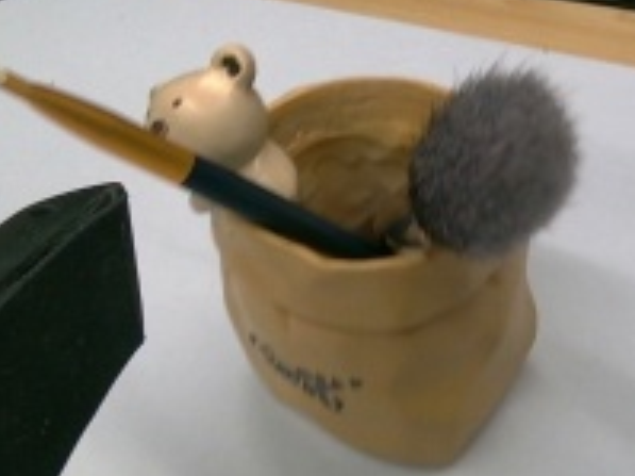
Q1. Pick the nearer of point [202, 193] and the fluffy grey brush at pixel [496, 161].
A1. the fluffy grey brush at pixel [496, 161]

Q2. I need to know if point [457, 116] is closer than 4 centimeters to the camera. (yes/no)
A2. no

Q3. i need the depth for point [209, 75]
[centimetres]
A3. roughly 15.0 centimeters

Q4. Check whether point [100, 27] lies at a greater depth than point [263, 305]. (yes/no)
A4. yes

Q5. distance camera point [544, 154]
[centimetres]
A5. roughly 8.3 centimeters

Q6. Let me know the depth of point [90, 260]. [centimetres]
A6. roughly 8.2 centimeters

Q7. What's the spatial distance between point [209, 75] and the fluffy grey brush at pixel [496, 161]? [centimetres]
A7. roughly 8.4 centimeters

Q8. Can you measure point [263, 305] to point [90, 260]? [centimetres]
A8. roughly 8.3 centimeters

